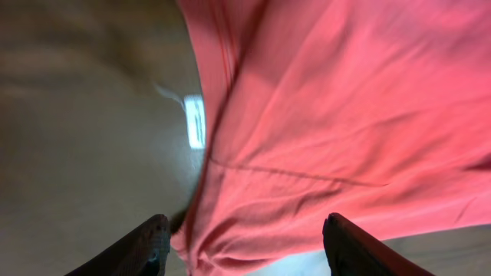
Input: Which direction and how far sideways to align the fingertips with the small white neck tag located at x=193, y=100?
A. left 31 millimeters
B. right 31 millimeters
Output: A. left 31 millimeters
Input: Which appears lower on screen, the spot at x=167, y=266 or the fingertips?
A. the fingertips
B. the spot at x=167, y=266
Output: B. the spot at x=167, y=266
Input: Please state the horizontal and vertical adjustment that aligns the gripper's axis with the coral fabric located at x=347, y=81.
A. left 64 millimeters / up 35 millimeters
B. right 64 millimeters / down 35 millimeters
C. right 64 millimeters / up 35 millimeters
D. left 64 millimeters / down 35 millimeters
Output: C. right 64 millimeters / up 35 millimeters
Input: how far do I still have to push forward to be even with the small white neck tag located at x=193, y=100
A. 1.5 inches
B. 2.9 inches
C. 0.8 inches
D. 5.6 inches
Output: B. 2.9 inches
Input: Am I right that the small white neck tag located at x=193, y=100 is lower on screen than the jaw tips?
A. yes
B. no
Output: B. no
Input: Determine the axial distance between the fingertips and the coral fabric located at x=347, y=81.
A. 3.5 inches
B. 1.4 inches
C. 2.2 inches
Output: A. 3.5 inches
